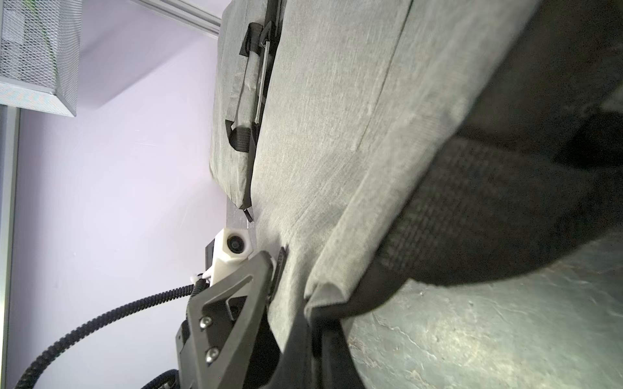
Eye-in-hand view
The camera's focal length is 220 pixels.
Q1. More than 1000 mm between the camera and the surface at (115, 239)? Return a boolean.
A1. False

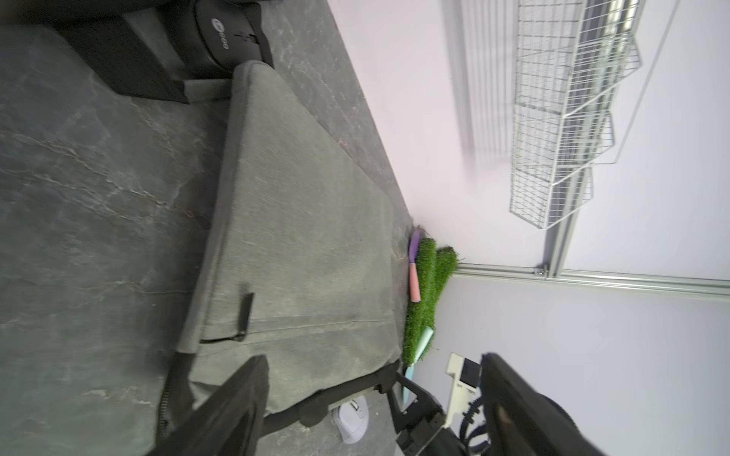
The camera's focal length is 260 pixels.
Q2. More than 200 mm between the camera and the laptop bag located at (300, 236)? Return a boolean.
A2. True

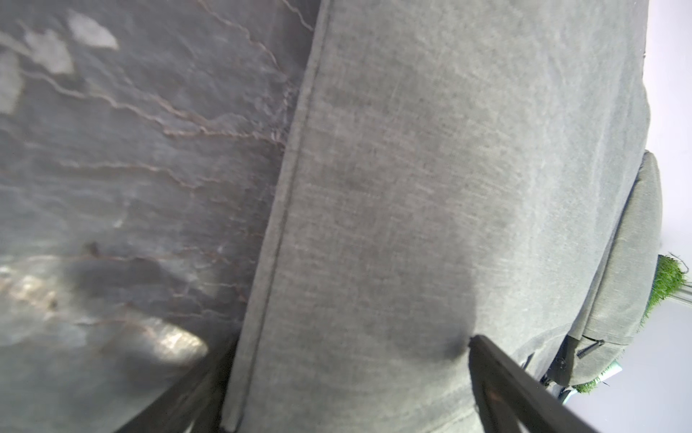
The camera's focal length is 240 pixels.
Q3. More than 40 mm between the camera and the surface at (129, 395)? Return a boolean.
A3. True

